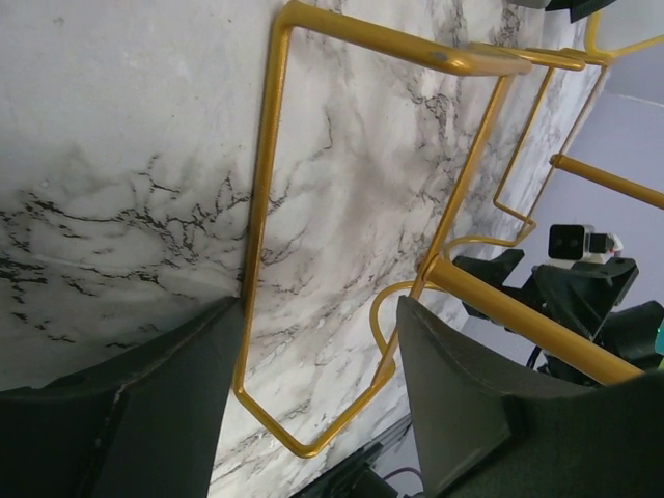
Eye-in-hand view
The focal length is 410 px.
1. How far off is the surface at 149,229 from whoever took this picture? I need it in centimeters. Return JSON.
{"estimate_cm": 10.6}
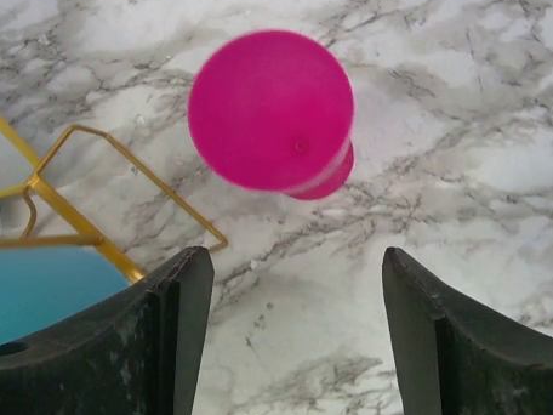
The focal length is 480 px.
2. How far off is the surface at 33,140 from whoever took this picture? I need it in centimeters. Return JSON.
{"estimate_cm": 44.6}
